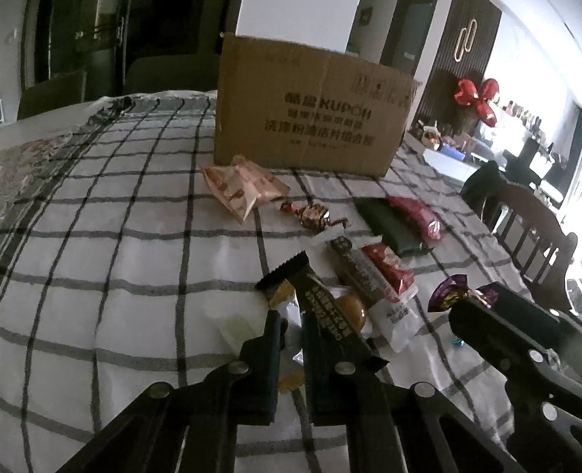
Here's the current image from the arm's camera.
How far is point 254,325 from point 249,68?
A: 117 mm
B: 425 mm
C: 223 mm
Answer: C
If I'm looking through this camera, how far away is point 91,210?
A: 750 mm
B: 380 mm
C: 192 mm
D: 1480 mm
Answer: C
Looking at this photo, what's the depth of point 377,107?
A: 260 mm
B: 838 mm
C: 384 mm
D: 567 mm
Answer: A
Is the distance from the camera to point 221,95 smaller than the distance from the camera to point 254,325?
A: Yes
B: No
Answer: B
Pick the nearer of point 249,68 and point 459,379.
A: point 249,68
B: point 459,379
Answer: B
